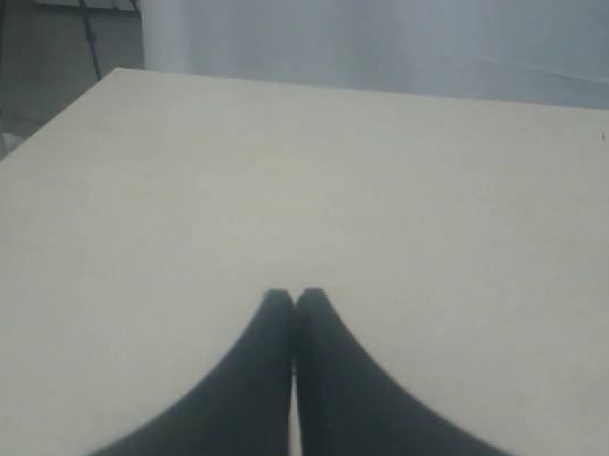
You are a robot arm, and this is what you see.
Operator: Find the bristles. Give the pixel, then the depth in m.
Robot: bristles not visible
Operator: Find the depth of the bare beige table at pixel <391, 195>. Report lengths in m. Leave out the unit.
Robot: 0.480
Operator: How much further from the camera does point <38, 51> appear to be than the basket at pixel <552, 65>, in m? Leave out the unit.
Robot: not in the image
